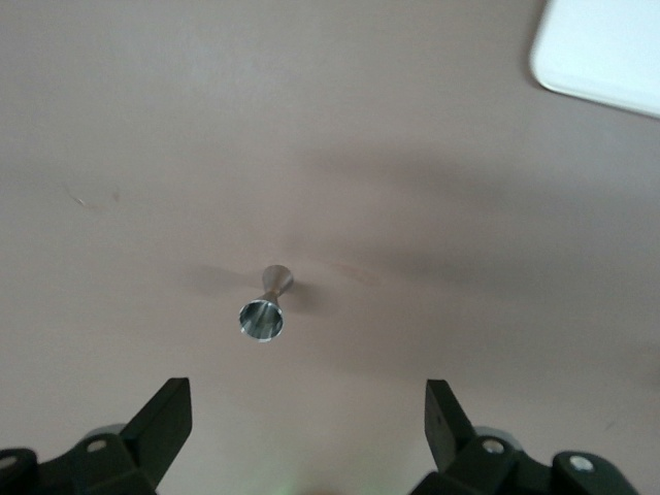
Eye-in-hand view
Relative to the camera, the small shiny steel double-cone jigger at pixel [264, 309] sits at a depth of 42.9 cm.
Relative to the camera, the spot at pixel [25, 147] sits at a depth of 46.8 cm.
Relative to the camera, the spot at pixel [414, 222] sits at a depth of 49.7 cm.
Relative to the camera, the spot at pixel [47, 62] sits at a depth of 43.9 cm.
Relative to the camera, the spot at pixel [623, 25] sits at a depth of 42.4 cm.
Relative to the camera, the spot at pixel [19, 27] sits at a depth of 42.8 cm.
